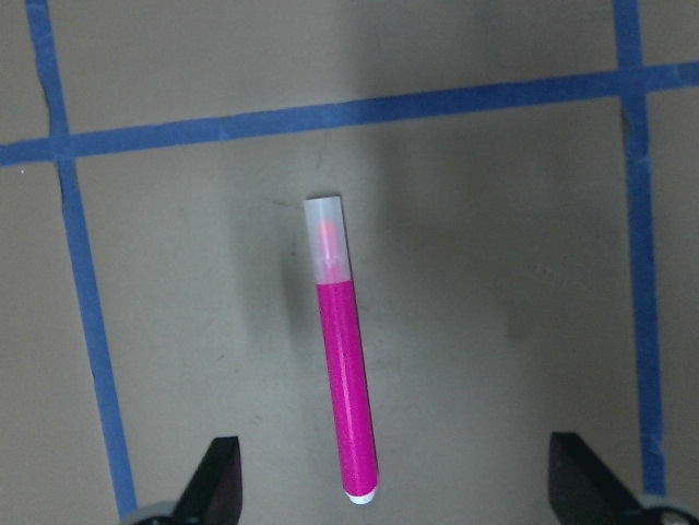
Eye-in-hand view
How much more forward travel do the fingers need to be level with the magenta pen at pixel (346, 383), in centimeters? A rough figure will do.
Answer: 5 centimeters
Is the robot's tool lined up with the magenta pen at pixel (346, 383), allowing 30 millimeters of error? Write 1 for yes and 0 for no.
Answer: 1
